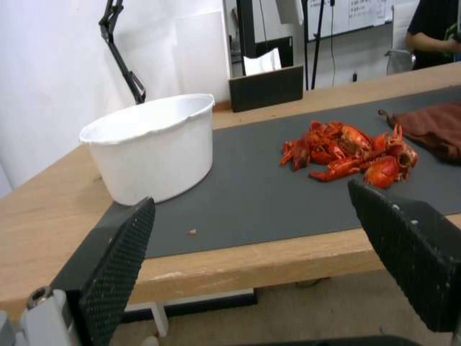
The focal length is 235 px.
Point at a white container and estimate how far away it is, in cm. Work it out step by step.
Location: (152, 144)
Edge pixels: (97, 169), (212, 134)
Apparent size = √((212 - 97)² + (169 - 134)²) = 120 px
Actual size ≈ 18.9 cm
Depth = focal length · actual size / apparent size = 235 · 18.9 / 120 = 37.0 cm
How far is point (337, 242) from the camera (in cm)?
25.1
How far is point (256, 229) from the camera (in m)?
0.286
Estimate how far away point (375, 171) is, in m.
0.304
